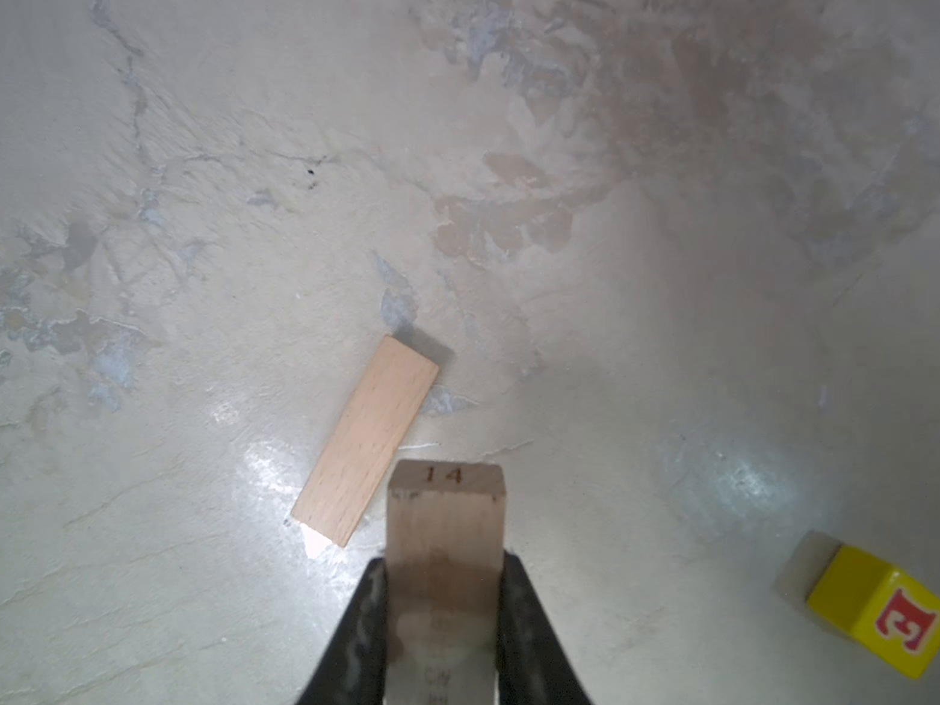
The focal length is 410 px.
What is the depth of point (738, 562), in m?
0.167
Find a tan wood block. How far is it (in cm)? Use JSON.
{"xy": [445, 512], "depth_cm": 8.1}
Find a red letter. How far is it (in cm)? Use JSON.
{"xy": [907, 607], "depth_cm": 14.6}
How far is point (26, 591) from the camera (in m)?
0.172
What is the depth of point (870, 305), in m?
0.168
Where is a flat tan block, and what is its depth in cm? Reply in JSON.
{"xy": [367, 441], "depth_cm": 15.7}
